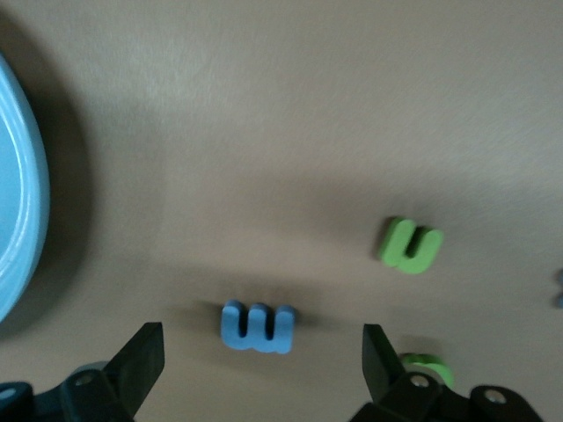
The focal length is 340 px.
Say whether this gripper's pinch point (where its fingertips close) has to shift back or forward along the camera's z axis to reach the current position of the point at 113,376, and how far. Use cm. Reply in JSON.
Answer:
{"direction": "back", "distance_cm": 5.0}

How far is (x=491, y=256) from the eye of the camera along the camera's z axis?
0.555 ft

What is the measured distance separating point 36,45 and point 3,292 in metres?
0.116

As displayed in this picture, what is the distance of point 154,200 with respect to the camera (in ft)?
0.552

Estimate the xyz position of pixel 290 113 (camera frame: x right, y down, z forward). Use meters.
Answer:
(0.003, -0.047, 0.158)

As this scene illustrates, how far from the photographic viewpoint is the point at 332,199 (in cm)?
16.6

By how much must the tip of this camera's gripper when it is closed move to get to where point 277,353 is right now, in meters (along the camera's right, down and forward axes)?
(0.007, 0.013, 0.020)

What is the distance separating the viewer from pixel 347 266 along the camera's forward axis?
17.2 centimetres

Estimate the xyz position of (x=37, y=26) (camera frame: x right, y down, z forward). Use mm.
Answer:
(-112, -85, 153)

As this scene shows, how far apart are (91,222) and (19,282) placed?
0.128 ft

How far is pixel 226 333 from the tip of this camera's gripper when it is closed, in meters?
0.022

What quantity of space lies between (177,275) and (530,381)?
19.7 cm

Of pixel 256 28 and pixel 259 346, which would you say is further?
pixel 259 346

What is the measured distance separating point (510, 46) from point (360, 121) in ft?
0.237

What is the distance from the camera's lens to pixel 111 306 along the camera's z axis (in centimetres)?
18.0

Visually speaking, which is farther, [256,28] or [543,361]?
[543,361]

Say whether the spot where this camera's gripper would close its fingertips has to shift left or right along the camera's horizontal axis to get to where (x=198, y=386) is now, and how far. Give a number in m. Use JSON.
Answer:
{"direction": "left", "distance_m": 0.038}

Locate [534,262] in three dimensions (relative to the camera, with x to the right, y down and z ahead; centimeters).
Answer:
(12.5, 2.4, 16.9)

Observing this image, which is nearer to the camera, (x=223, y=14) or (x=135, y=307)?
(x=223, y=14)

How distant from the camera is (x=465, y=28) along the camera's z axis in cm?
14.8

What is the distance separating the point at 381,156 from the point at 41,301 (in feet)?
0.628

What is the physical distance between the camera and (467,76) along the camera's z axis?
152mm

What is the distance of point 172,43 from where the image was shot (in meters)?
0.153

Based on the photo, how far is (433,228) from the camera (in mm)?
167

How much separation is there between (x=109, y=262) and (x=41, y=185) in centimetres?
5.1
